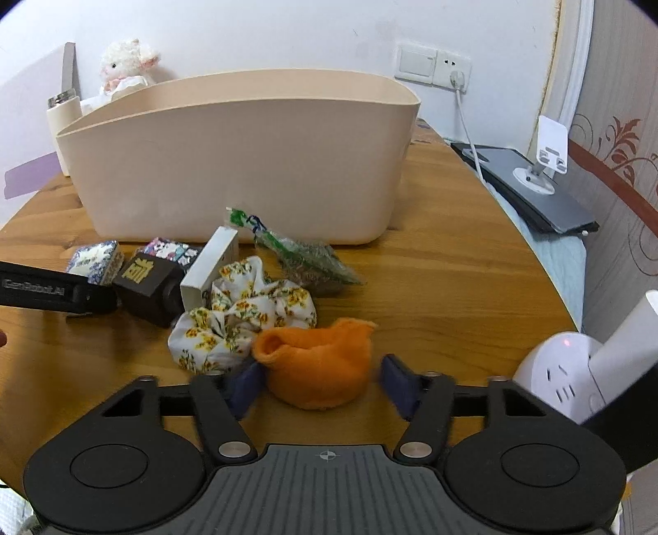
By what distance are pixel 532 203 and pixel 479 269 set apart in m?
0.345

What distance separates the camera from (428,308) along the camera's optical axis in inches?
8.29

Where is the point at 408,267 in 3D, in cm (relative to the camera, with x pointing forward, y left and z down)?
(23.9, -6.3, -1.7)

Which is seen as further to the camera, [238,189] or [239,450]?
[238,189]

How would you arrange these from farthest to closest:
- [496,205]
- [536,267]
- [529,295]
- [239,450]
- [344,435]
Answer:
[496,205]
[536,267]
[529,295]
[344,435]
[239,450]

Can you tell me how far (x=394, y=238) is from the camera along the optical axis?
0.264m

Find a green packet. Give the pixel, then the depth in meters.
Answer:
(304, 255), 0.180 meters

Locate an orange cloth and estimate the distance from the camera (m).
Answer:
[318, 362], 0.149 m

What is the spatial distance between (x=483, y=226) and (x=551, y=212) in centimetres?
28.9

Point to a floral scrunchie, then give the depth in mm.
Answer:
(242, 313), 169 mm

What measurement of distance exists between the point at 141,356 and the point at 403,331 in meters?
0.173

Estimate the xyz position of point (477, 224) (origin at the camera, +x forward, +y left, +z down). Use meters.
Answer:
(0.296, -0.158, -0.070)

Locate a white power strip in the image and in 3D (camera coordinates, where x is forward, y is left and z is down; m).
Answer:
(567,371), at (0.138, -0.143, 0.049)

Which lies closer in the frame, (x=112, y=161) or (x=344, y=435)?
(x=344, y=435)

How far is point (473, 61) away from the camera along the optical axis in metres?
0.503

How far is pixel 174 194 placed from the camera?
0.641 ft

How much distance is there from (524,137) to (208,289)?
853 millimetres

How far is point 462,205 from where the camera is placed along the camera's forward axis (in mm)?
321

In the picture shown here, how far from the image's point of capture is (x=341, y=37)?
48.8cm

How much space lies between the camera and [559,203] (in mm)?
464

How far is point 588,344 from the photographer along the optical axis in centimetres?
15.1

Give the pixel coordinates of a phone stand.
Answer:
[534,185]
